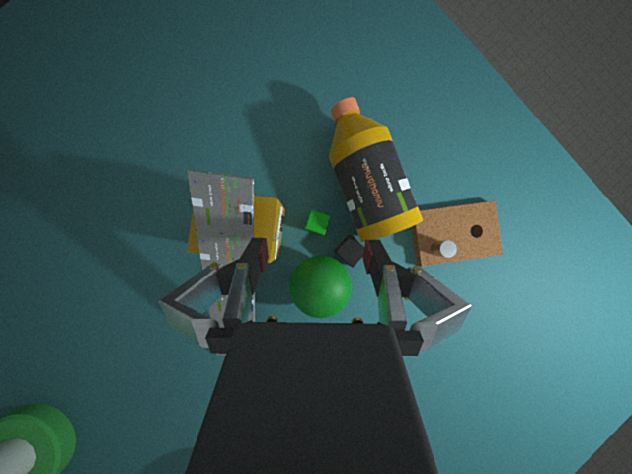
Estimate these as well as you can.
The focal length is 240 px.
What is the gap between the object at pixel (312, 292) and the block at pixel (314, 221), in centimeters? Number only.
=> 2.4
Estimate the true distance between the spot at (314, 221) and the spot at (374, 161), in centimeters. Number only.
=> 9.0
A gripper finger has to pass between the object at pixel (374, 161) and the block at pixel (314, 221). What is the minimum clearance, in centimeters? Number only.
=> 2.2
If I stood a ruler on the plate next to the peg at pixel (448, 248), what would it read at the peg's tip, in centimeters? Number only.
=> 2.1
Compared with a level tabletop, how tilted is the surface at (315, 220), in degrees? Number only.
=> 0
